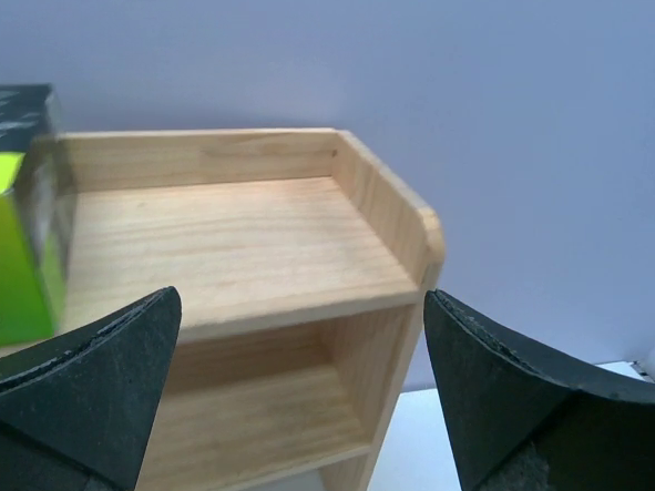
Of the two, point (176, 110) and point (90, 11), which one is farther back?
point (176, 110)
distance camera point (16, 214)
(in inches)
about 8.0 inches
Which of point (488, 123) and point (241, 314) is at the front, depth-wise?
point (241, 314)
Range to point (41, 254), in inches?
about 9.3 inches
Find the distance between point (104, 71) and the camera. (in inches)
about 15.1 inches
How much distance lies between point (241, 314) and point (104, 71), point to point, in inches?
about 10.4 inches
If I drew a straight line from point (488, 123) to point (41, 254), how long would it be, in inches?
about 18.7 inches
